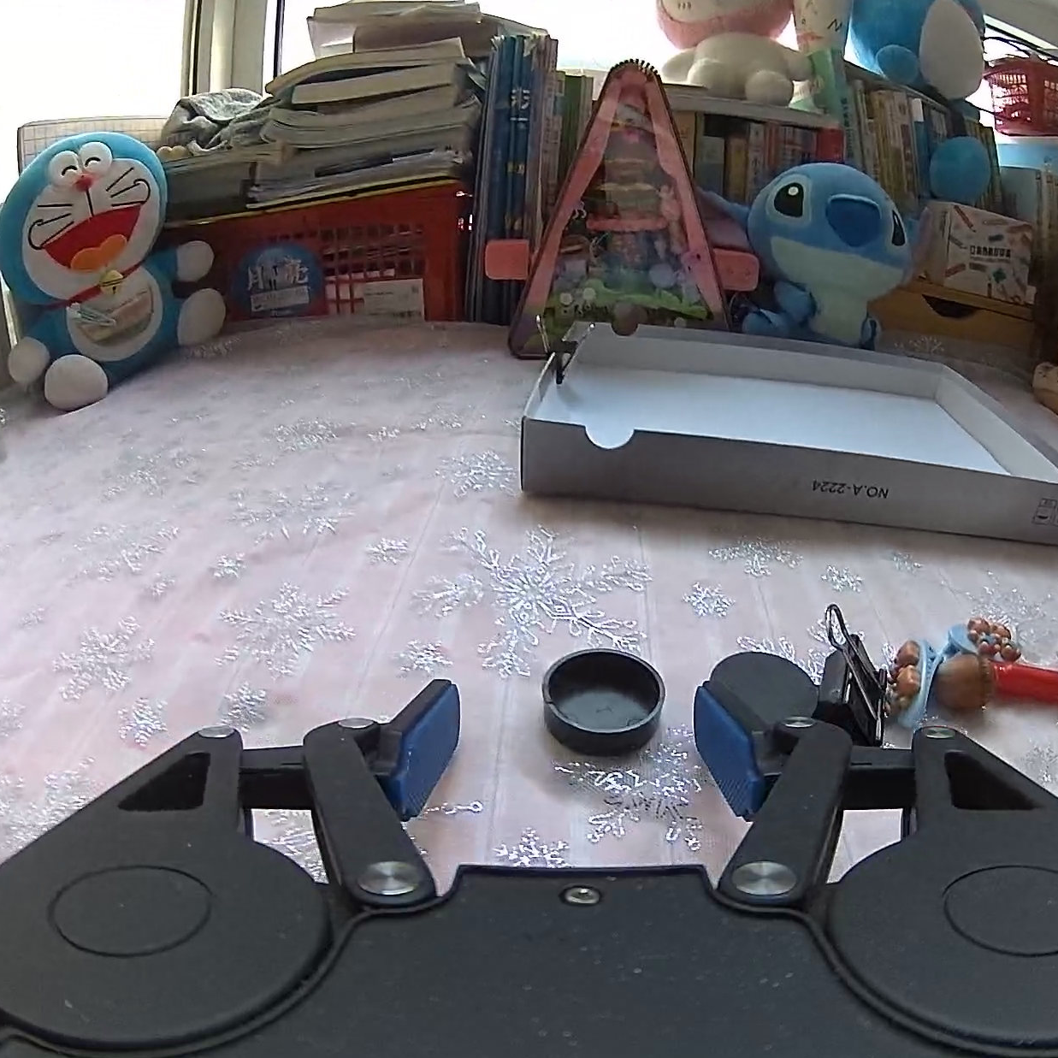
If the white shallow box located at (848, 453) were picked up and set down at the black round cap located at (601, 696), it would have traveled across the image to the left.
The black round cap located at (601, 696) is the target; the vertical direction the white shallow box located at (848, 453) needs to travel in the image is down.
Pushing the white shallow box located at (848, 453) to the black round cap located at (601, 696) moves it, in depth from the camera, closer
